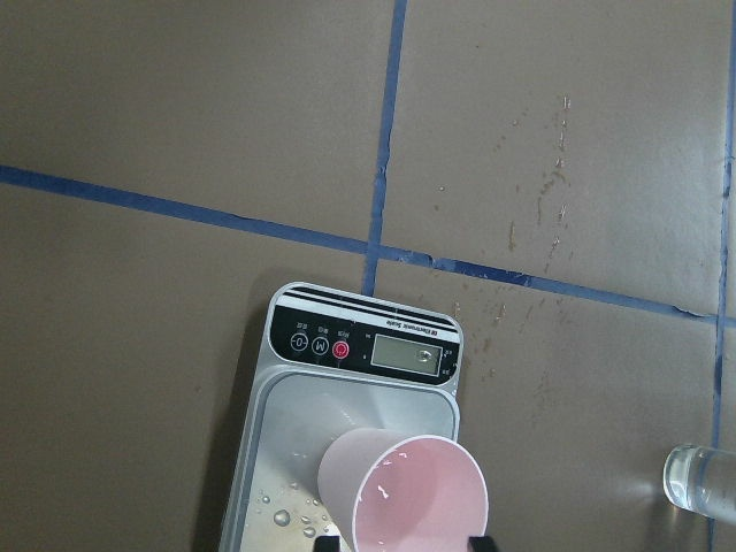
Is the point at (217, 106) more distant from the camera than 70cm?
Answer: no
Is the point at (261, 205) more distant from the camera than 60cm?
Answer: no
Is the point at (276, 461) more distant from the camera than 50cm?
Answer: no
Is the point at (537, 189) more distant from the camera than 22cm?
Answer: yes
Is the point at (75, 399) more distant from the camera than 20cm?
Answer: yes
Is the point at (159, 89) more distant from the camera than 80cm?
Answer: no
